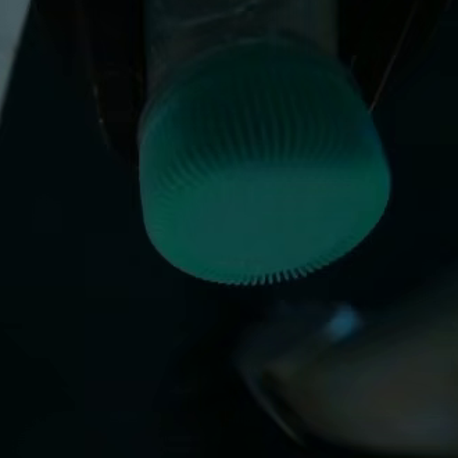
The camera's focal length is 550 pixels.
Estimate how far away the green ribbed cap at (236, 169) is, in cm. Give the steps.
Actual span: about 3.0 cm
Edge pixels: (143, 201), (372, 125)
Span in the image = sqrt((372 - 143)^2 + (201 - 125)^2) = 241 px
Distance from the camera = focal length * actual span / span in the image = 550 * 3.0 / 241 = 6.8 cm
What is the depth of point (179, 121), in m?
0.066
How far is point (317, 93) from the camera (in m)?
0.065
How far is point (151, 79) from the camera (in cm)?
7.3
